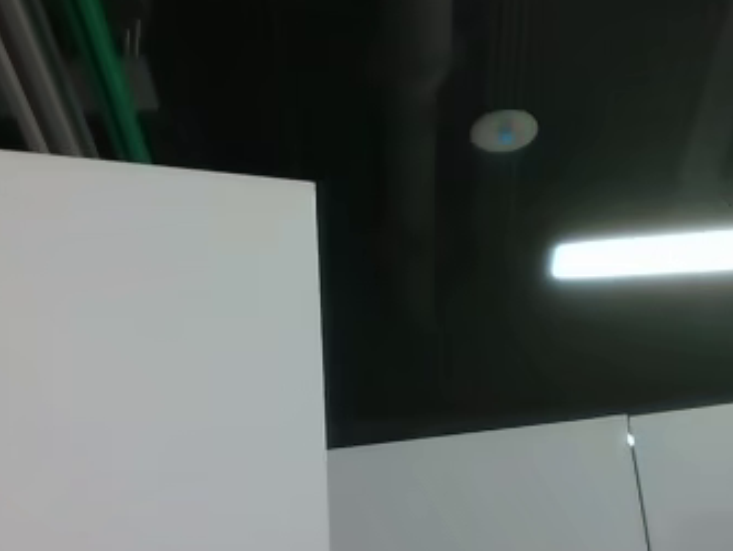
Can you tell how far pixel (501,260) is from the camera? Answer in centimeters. 429.5 cm.
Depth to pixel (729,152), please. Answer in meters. 3.798 m.
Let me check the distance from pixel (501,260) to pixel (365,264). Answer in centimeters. 44.3 cm.
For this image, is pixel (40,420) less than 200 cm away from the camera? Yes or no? Yes.
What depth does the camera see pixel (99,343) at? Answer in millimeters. 1052 mm.
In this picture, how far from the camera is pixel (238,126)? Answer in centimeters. 367.1 cm.
